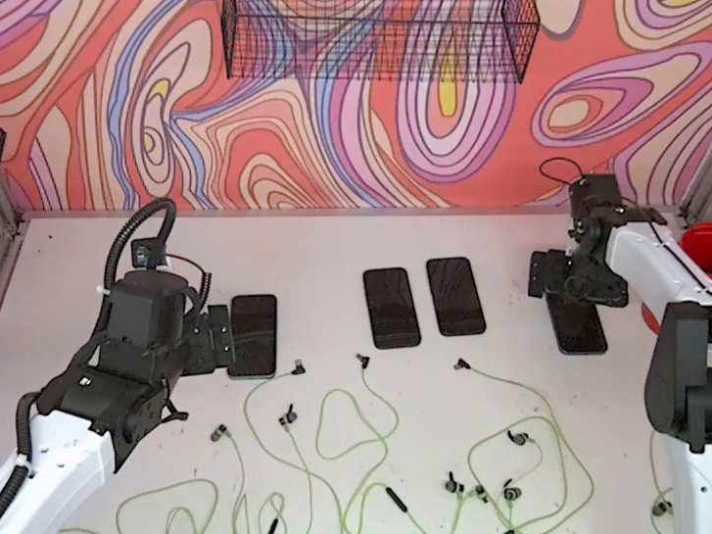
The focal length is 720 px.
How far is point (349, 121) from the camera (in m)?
1.143
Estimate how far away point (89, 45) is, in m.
1.026
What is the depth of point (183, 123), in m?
1.131
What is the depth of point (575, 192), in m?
0.949
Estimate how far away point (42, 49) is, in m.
1.032
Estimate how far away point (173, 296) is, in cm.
62.5
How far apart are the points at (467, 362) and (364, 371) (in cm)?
15.0
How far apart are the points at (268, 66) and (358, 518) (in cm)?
64.7
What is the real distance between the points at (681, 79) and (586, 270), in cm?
37.9
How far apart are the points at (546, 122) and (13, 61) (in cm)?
81.6
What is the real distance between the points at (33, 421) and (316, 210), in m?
0.790
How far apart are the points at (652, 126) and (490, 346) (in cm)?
44.8
